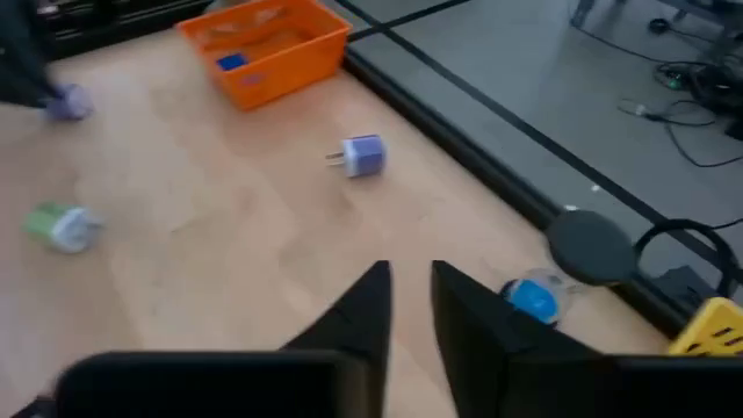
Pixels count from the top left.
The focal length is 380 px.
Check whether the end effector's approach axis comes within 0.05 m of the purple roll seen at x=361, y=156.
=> Yes
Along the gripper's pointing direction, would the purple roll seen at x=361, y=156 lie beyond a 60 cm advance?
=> No
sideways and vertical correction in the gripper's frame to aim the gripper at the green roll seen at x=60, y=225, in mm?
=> 235 mm left, 47 mm down
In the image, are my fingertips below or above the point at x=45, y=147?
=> Below
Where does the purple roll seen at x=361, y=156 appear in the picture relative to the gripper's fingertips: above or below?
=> Above
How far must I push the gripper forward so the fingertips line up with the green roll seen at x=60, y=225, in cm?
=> 15.2 cm
